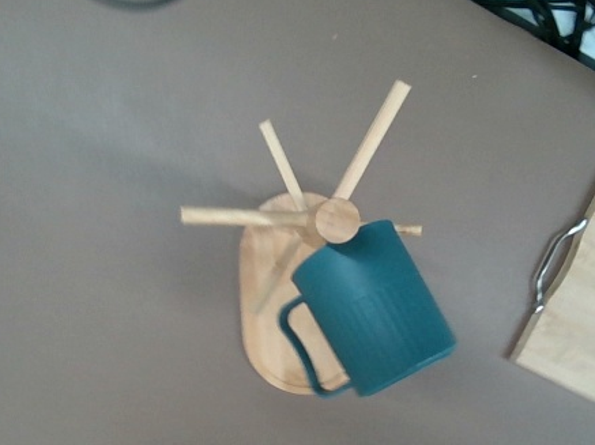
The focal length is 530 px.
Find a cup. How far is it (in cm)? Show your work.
Pixel: (376, 312)
Edges: (322, 248), (394, 383)
Span in the image = √((394 - 322)² + (383 - 248)²) = 153 px
Actual span ≈ 9.7 cm
Distance = focal length × actual span / span in the image = 530 × 9.7 / 153 = 33.6 cm
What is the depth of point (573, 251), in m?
0.58
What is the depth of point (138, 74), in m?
0.54
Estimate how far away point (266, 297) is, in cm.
56.5
